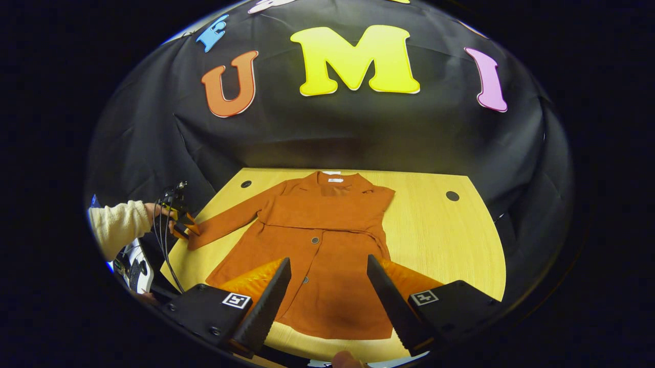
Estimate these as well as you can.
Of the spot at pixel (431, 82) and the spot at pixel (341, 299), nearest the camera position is the spot at pixel (341, 299).
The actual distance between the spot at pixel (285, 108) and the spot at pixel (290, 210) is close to 0.39 m.
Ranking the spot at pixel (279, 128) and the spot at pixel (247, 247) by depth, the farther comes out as the spot at pixel (279, 128).
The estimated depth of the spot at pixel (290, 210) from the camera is 0.51 m.
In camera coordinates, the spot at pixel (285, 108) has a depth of 0.48 m.
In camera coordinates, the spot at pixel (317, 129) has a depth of 0.53 m.
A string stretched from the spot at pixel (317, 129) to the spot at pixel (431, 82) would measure 0.42 m.
